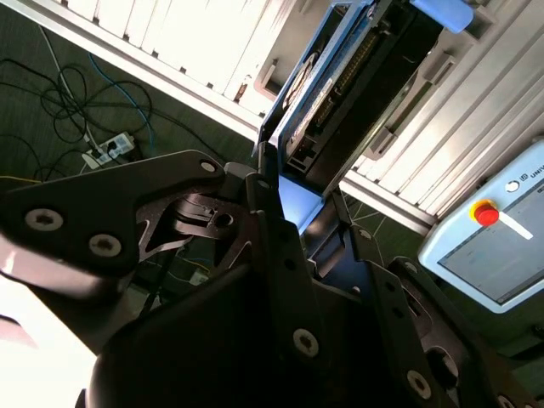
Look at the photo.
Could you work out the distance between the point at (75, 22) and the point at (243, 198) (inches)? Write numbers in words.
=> eighteen inches
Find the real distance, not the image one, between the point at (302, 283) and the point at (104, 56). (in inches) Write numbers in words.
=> nineteen inches
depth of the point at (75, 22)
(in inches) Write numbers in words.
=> sixteen inches
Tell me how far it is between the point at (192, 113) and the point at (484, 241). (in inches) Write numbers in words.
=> forty-four inches
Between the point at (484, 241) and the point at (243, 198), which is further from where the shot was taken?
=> the point at (484, 241)
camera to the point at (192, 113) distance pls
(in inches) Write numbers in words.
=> fifty-two inches
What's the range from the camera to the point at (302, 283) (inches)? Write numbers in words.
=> three inches
